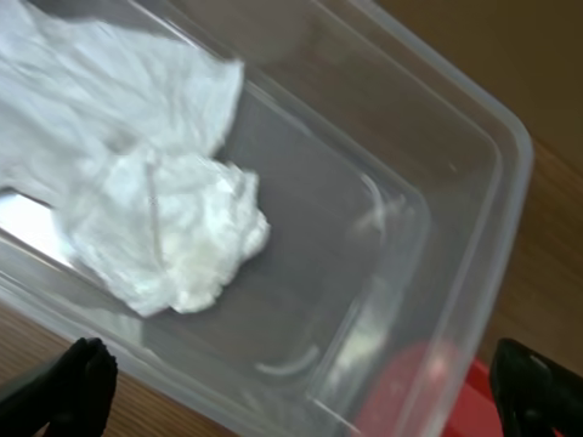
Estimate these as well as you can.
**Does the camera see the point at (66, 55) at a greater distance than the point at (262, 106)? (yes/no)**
no

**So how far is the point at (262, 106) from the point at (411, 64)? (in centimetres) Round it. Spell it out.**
eleven centimetres

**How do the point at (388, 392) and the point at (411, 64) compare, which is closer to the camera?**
the point at (411, 64)

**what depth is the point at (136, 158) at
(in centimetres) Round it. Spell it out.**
twenty-two centimetres

